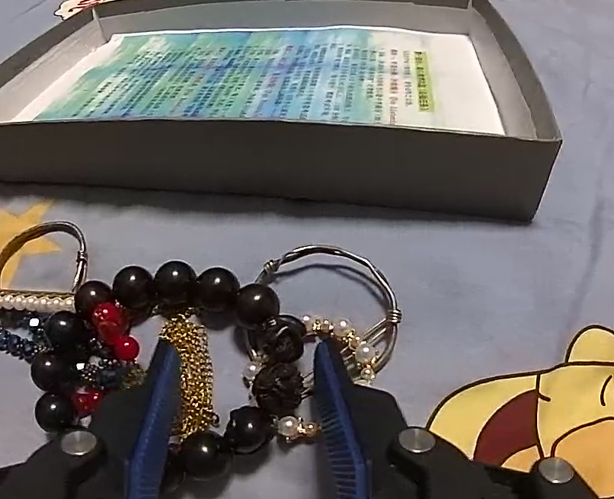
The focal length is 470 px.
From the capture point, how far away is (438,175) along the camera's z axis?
156mm

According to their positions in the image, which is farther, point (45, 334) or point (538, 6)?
point (538, 6)

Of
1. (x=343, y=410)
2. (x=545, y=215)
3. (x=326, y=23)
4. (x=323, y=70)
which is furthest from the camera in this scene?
(x=326, y=23)

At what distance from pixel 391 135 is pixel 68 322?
12.3 cm

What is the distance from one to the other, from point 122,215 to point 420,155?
118 mm

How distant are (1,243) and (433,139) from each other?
0.604 ft

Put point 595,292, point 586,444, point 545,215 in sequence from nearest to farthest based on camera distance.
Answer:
point 586,444, point 595,292, point 545,215

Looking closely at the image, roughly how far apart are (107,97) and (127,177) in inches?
4.08

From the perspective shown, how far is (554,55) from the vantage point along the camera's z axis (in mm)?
277

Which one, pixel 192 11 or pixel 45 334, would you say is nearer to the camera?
pixel 45 334

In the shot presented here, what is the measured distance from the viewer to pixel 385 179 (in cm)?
16.1

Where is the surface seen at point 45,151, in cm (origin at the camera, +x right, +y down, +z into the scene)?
(-11.2, -4.3, 17.7)

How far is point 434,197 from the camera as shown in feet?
0.535

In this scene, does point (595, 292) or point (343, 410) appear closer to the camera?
point (343, 410)

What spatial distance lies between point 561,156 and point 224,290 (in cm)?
16.5

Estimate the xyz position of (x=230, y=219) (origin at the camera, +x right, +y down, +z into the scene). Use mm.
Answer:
(-29, -11, 174)

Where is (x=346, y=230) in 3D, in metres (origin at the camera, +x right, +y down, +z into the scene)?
(0.014, -0.007, 0.166)

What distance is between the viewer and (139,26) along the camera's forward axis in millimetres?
317

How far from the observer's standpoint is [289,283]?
0.155 metres

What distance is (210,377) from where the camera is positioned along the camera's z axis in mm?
140

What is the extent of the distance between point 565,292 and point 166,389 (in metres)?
0.128

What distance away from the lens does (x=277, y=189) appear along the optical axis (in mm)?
174

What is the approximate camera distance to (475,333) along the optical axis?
138 mm
